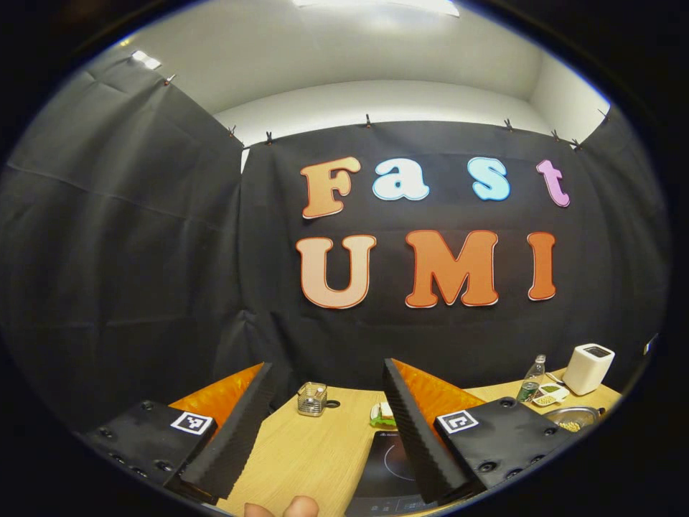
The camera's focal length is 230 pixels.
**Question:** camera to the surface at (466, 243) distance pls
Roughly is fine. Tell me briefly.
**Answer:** It's roughly 76 cm from the lens.

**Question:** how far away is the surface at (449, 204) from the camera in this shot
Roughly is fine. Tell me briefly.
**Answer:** I'd say 80 cm.

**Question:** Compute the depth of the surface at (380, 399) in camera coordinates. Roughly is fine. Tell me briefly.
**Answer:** I'd estimate 65 cm.

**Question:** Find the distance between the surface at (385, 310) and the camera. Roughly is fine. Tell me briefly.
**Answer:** Its depth is about 80 cm.

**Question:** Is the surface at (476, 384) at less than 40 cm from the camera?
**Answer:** no

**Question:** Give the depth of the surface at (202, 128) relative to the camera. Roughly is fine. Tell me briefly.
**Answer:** 71 cm, roughly.

